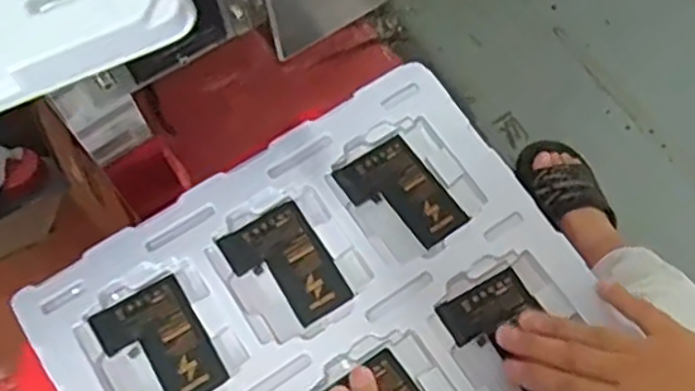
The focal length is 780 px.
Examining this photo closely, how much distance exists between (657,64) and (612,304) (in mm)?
771

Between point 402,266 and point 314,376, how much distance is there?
3.51 inches

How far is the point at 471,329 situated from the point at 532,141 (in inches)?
25.53

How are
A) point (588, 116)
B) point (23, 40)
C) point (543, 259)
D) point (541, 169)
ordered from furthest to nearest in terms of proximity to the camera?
1. point (588, 116)
2. point (541, 169)
3. point (543, 259)
4. point (23, 40)

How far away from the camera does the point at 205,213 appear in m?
0.521

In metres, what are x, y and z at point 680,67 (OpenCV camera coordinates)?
(0.499, -0.192, 1.135)

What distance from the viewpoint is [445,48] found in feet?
3.800

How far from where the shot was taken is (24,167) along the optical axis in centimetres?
76.4

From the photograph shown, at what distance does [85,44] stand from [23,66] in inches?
0.76

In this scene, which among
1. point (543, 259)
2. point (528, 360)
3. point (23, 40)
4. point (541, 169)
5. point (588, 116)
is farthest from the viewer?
point (588, 116)

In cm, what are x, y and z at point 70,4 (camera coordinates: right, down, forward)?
(-8.8, -6.1, 25.3)

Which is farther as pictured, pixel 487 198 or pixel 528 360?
pixel 487 198

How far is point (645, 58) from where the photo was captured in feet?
3.758

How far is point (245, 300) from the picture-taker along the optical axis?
1.659 ft

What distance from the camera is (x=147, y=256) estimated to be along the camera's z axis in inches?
20.19

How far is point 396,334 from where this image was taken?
486 millimetres

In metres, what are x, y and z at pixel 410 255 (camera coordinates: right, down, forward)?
(0.041, 0.039, 0.508)

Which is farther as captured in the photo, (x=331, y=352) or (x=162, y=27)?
(x=331, y=352)

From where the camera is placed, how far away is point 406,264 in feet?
1.657

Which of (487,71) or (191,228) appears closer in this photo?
(191,228)

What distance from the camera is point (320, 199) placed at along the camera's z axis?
20.69 inches

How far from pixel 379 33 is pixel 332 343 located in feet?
2.422

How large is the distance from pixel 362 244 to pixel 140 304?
14.6 cm
